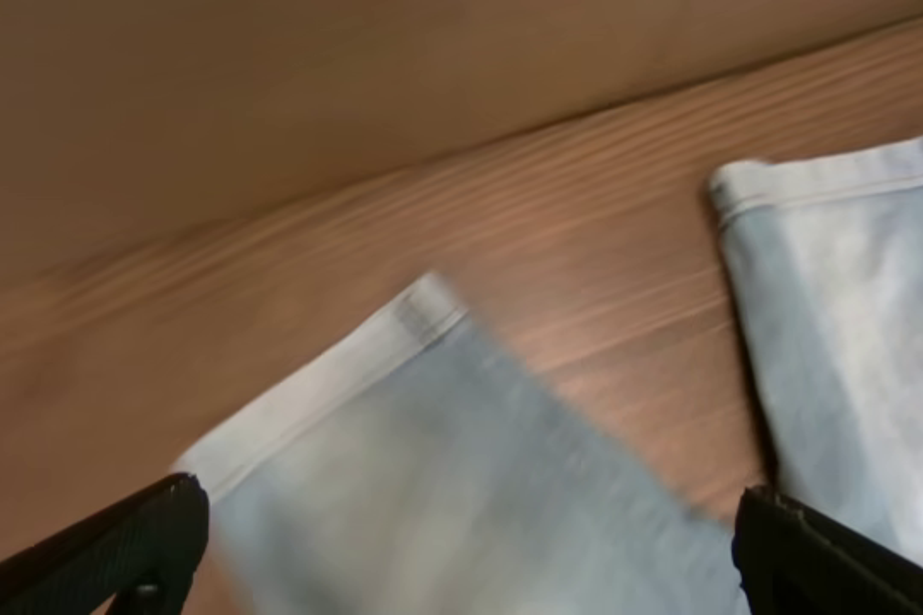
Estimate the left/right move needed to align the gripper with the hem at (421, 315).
Left 0.034 m

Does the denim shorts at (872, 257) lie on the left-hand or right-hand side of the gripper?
Right

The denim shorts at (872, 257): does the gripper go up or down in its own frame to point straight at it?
Down

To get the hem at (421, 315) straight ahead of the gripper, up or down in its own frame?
Down

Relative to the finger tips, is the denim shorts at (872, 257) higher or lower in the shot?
Higher

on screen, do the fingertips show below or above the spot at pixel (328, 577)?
Above

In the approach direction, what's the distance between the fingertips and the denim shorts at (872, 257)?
0.281 m

